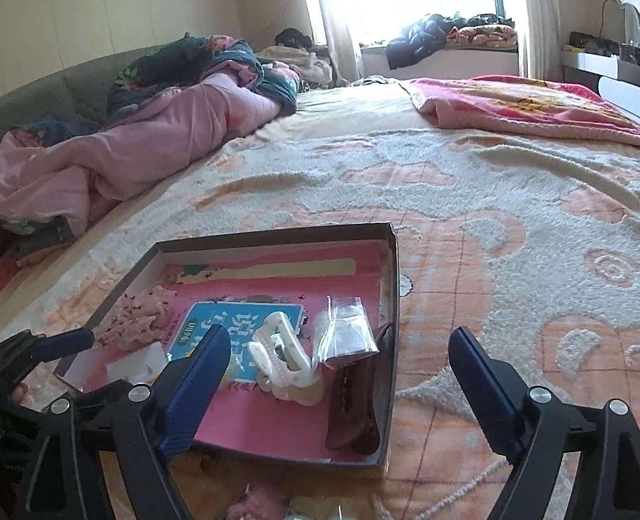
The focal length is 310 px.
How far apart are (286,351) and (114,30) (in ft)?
6.986

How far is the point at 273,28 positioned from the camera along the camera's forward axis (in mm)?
2210

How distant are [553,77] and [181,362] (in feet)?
9.832

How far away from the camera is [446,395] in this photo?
18.3cm

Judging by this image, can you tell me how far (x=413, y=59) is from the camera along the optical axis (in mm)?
2116

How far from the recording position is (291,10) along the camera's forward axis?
6.789ft

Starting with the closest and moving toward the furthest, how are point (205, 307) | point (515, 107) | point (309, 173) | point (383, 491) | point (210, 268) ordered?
point (383, 491) → point (205, 307) → point (210, 268) → point (309, 173) → point (515, 107)

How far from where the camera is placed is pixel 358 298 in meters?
0.264

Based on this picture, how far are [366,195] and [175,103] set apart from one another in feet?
2.183

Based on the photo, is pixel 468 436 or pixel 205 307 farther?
pixel 205 307

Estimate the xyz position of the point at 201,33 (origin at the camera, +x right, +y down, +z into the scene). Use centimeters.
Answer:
(-98.5, -178.6, 186.1)

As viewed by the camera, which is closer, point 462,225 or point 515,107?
point 462,225

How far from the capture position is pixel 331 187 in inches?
18.72

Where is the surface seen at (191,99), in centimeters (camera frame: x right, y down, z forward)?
(-37.3, -44.9, 74.5)

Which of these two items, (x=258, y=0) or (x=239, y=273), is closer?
(x=239, y=273)

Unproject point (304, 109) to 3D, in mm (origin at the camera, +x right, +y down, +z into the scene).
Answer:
(-68, -596, 1137)

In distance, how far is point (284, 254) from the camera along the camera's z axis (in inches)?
13.29

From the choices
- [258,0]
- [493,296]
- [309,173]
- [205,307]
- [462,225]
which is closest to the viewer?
[493,296]

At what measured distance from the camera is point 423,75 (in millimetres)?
2178

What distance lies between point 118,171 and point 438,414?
32.06 inches

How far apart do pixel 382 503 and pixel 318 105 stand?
50.74 inches

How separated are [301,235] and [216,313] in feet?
0.389

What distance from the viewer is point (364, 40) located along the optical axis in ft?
7.500
